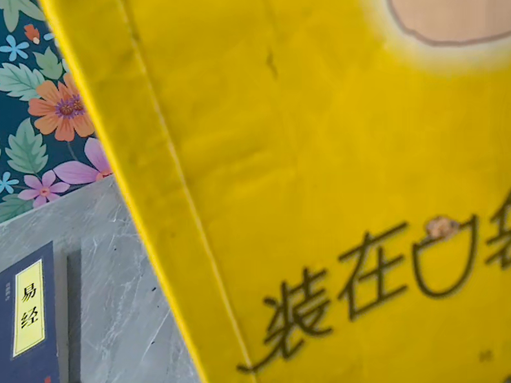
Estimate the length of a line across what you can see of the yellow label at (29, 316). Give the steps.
Physical span ≈ 8.4 cm
Endpoints: (28, 348), (31, 265)
Span in the image = √((31 - 28)² + (348 - 265)²) = 83 px
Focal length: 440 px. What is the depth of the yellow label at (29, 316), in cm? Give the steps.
Distance from the camera = focal length × physical span / span in the image = 440 × 8.4 / 83 = 44.5 cm
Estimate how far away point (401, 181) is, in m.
0.072
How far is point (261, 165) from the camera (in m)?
0.067
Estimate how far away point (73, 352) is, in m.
0.394
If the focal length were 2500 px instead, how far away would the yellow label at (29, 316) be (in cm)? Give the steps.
Distance from the camera = focal length × physical span / span in the image = 2500 × 8.4 / 83 = 253.0 cm
